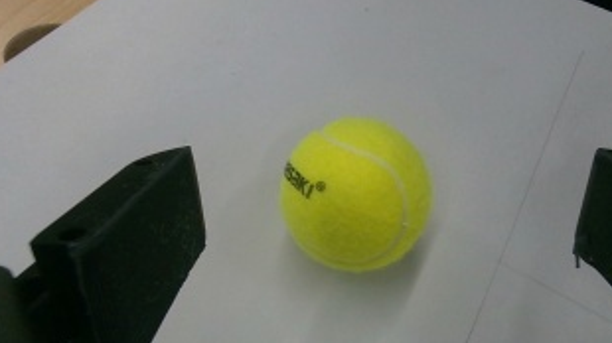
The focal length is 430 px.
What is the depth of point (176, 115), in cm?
24.2
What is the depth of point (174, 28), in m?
0.275
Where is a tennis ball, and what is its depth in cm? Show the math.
Position in the image: (356, 192)
Endpoints: (356, 119), (356, 271)
Size in the image = 271 − 119 = 152 px
Real size ≈ 6.2 cm
Distance from the camera = focal length × real size / size in the image = 430 × 6.2 / 152 = 17.5 cm
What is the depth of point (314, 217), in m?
0.165
